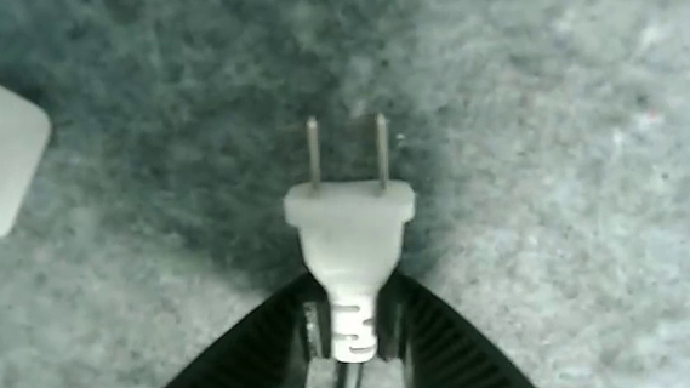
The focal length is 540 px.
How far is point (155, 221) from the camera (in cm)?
11.0
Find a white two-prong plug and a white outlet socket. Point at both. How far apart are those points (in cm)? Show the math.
White two-prong plug: pixel (349, 224), depth ≈ 10.0 cm
White outlet socket: pixel (6, 170), depth ≈ 9.8 cm
Offset in the image plane ≈ 6.2 cm
Depth offset = 10.0 - 9.8 = 0.2 cm
Distance = √(offset in the image plane² + depth offset²) = √(6.2² + 0.2²) = 6.2 cm
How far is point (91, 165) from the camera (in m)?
0.106
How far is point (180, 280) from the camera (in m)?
0.114
